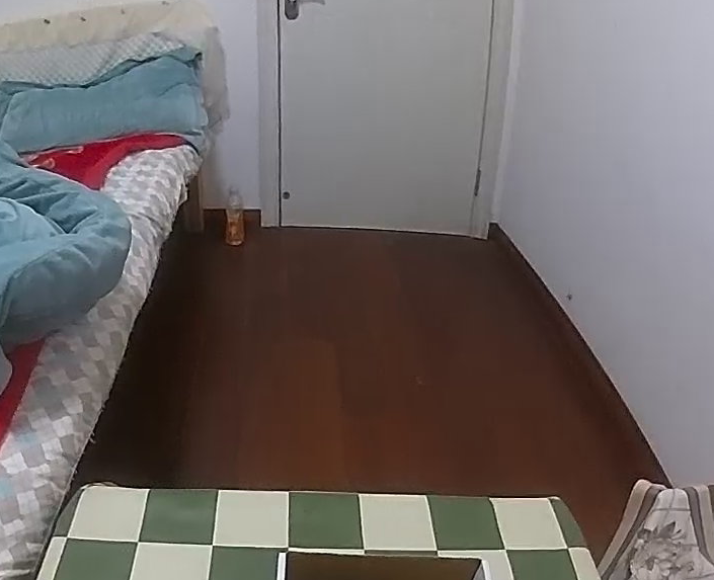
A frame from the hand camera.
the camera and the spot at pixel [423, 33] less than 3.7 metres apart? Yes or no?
Yes.
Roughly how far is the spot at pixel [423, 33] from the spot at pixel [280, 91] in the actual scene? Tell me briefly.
Looks like 0.59 metres.
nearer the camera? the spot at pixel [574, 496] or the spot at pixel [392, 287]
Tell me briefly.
That would be the spot at pixel [574, 496].
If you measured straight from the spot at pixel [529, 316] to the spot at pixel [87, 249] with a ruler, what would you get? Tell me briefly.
It's about 1.64 metres.
